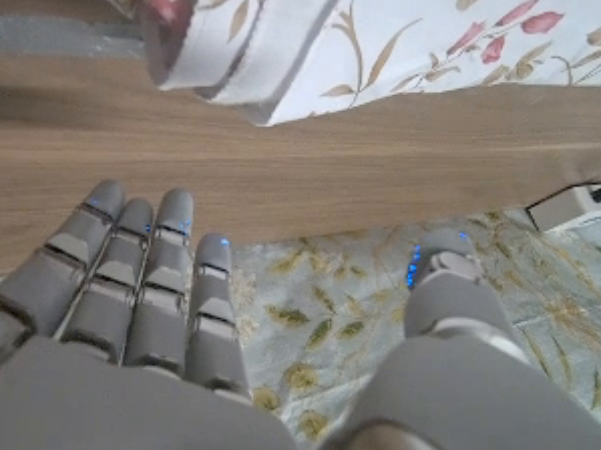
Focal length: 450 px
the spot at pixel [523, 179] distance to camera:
27 inches
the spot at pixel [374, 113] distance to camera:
14 inches
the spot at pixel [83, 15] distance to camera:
7 inches
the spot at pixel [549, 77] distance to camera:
14 inches
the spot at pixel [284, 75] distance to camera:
8 inches
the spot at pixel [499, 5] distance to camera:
9 inches
